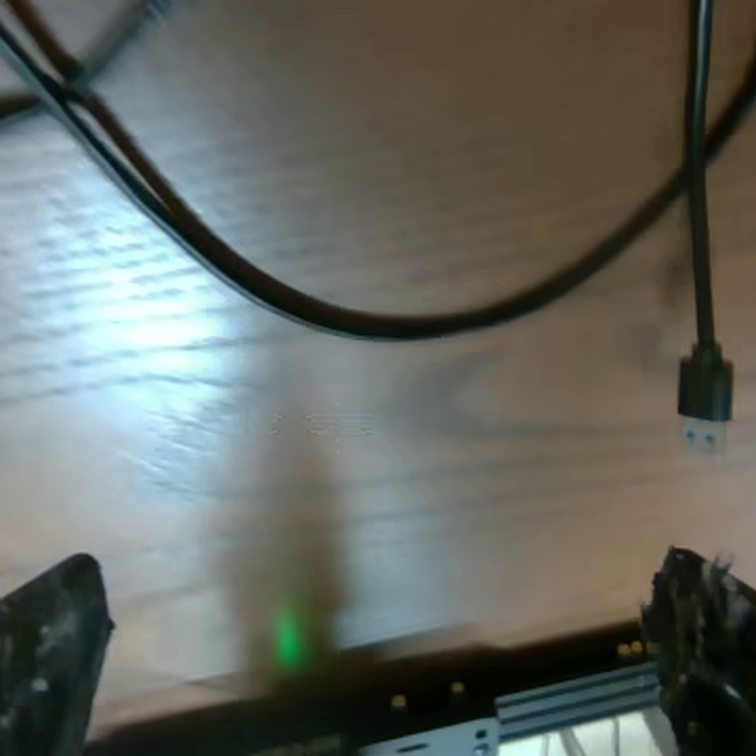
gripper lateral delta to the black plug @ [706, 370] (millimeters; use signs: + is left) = -114
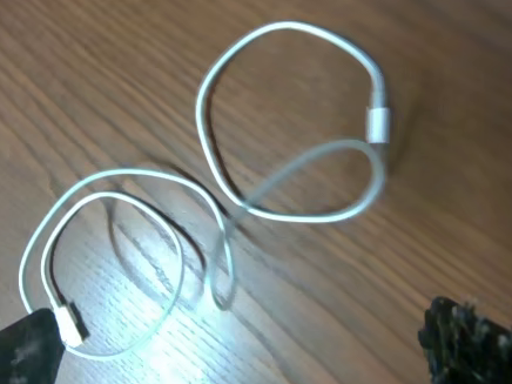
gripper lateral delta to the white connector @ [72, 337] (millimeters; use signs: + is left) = 107
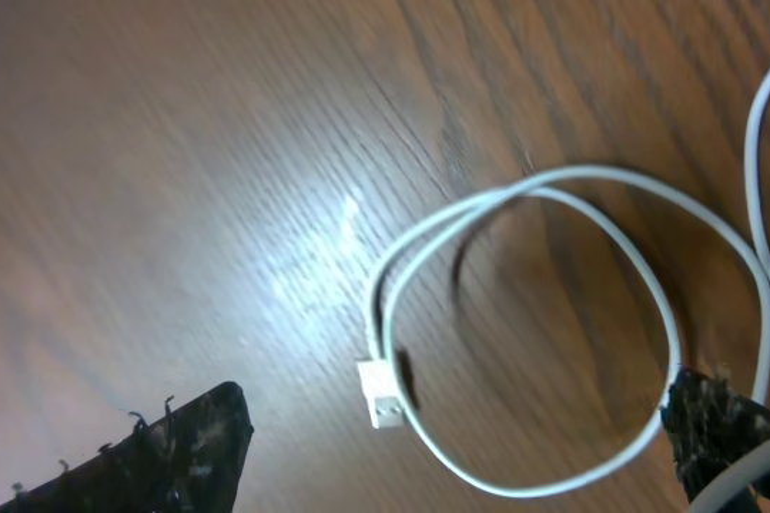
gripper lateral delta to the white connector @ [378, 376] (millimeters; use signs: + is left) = 25
